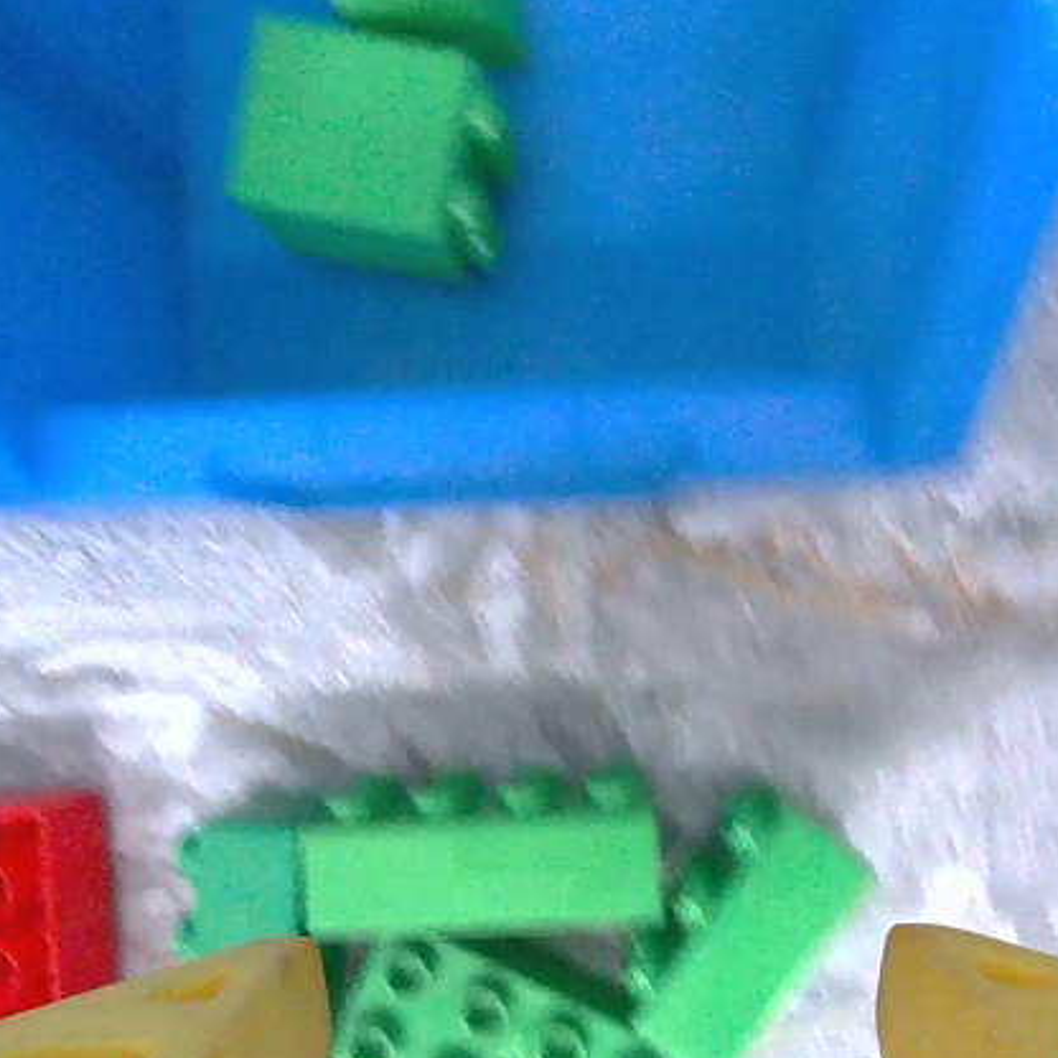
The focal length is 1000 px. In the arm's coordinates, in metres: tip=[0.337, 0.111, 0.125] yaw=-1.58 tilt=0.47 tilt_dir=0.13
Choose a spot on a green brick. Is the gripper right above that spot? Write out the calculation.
Green brick: at (530, 855)
Going straight down, the gripper lands at: (632, 815)
Error right in the image ≈ -0.018 m
Error up in the image ≈ -0.006 m
Image right, in the arm's axes = (cos(yaw), sin(yaw)) = (cos(-1.58), sin(-1.58)) = (-0.009, -1.000)
Image up, in the arm's axes = (-sin(yaw), cos(yaw)) = (1.000, -0.009)
Move = error right × image right + error up × image up = -0.018 × (-0.009, -1.000) + (-0.006) × (1.000, -0.009) = (-0.006, 0.018) m
Target = tip + move = (0.337, 0.111) + (-0.006, 0.018) = (0.331, 0.129) m
Distance to move = √((-0.006)² + 0.018²) = 0.019 m
Lined up (within 0.02 m)? 0.019 < 0.02, so yes
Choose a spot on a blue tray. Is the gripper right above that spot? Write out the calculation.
Blue tray: at (779, 209)
Going straight down, the gripper lands at: (632, 815)
Error right in the image ≈ 0.031 m
Error up in the image ≈ 0.115 m
Image right, in the arm's axes = (cos(yaw), sin(yaw)) = (cos(-1.58), sin(-1.58)) = (-0.009, -1.000)
Image up, in the arm's axes = (-sin(yaw), cos(yaw)) = (1.000, -0.009)
Move = error right × image right + error up × image up = 0.031 × (-0.009, -1.000) + 0.115 × (1.000, -0.009) = (0.115, -0.032) m
Target = tip + move = (0.337, 0.111) + (0.115, -0.032) = (0.452, 0.079) m
Distance to move = √(0.115² + (-0.032)²) = 0.119 m
Lined up (within 0.02 m)? 0.119 ≥ 0.02, so no
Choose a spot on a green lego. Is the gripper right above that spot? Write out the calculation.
Green lego: at (372, 156)
Going straight down, the gripper lands at: (632, 815)
Error right in the image ≈ -0.042 m
Error up in the image ≈ 0.116 m
Image right, in the arm's axes = (cos(yaw), sin(yaw)) = (cos(-1.58), sin(-1.58)) = (-0.009, -1.000)
Image up, in the arm's axes = (-sin(yaw), cos(yaw)) = (1.000, -0.009)
Move = error right × image right + error up × image up = -0.042 × (-0.009, -1.000) + 0.116 × (1.000, -0.009) = (0.116, 0.041) m
Target = tip + move = (0.337, 0.111) + (0.116, 0.041) = (0.453, 0.152) m
Distance to move = √(0.116² + 0.041²) = 0.123 m
Lined up (within 0.02 m)? 0.123 ≥ 0.02, so no
